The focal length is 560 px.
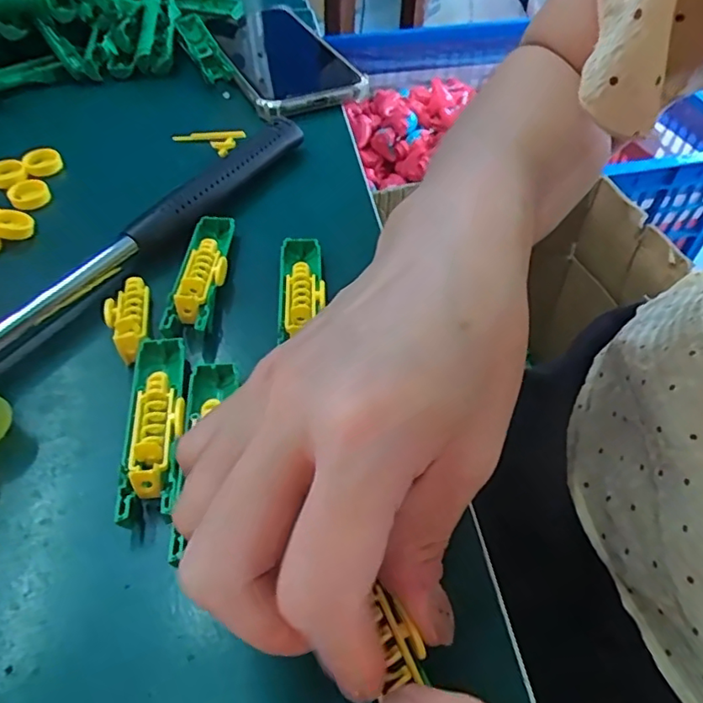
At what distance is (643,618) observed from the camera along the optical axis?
29.0 centimetres

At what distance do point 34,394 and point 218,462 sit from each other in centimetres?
11.9

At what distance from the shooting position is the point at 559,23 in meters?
0.253

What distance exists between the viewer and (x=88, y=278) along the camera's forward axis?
0.244m

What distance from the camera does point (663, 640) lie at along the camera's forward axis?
278 mm

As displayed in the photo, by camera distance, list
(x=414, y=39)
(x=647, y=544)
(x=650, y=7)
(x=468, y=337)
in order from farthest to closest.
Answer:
(x=414, y=39) > (x=647, y=544) > (x=650, y=7) > (x=468, y=337)

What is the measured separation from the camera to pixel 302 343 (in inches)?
5.88

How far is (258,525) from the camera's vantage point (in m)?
0.128

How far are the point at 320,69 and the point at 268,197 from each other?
0.450 metres

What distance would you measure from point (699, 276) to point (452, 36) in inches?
41.21

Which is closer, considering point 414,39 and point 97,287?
point 97,287

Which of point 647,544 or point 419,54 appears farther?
point 419,54

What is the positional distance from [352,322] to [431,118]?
1021 mm

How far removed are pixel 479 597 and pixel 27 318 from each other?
201 millimetres

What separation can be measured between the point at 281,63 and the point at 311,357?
0.577 m

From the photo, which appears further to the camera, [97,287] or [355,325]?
[97,287]

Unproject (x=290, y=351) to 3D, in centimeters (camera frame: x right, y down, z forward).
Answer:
(-1.6, 0.0, 14.8)

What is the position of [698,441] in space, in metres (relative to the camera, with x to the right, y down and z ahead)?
(0.165, 0.043, 0.266)

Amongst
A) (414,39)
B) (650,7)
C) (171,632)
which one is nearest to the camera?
(171,632)

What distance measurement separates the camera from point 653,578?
27.8cm

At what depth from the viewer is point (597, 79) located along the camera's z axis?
21.2cm

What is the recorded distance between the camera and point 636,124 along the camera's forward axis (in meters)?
0.224

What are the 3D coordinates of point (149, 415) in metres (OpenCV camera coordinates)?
(-0.072, 0.023, 0.201)
